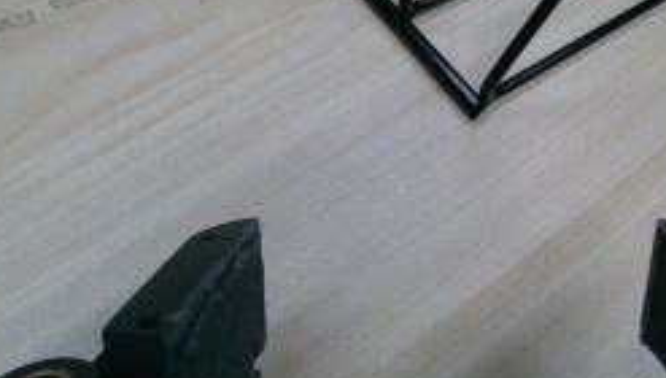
The surface at <629, 74> is how far from the camera (cm)?
Answer: 15.4 centimetres.
Tell me how far into the scene the surface at <39, 17> sits, measured from the camera. Answer in cm.
Answer: 15.8 centimetres.
Find the distance between the surface at <351, 128> and the camera. Answer in cm.
Answer: 14.4 centimetres.
